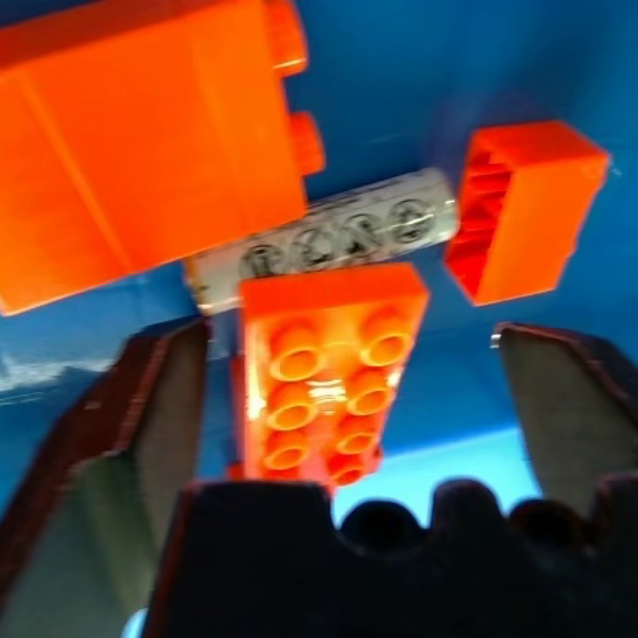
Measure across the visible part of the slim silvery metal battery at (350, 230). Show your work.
Actual size ≈ 5.2 cm
Edge pixels: (189, 282), (454, 197)
Size in pixels = sqrt((454 - 189)^2 + (282 - 197)^2) = 278 px
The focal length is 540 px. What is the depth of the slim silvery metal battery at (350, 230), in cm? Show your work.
Depth = focal length * actual size / size in pixels = 540 * 5.2 / 278 = 10.1 cm
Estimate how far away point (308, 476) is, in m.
0.127
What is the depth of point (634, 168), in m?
0.121
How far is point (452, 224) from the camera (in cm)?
10.4
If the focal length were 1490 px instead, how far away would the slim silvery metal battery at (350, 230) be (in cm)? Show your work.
Depth = focal length * actual size / size in pixels = 1490 * 5.2 / 278 = 27.9 cm
